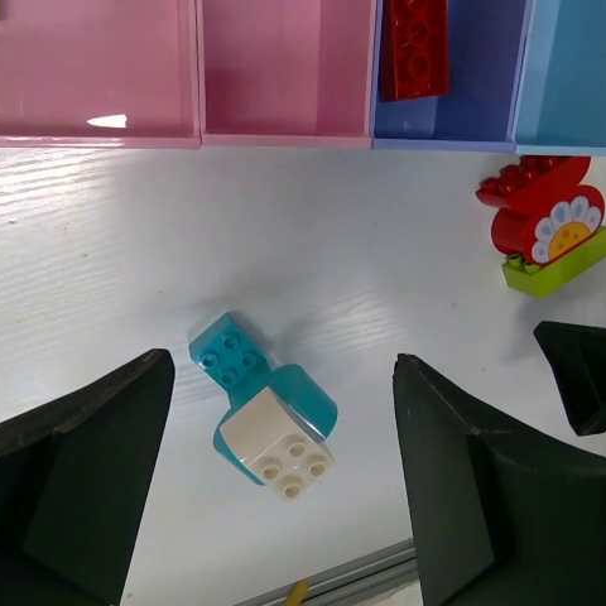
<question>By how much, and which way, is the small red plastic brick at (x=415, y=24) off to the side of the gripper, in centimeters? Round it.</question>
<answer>7 centimeters right.</answer>
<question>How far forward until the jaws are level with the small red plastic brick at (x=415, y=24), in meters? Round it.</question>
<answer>About 0.19 meters.</answer>
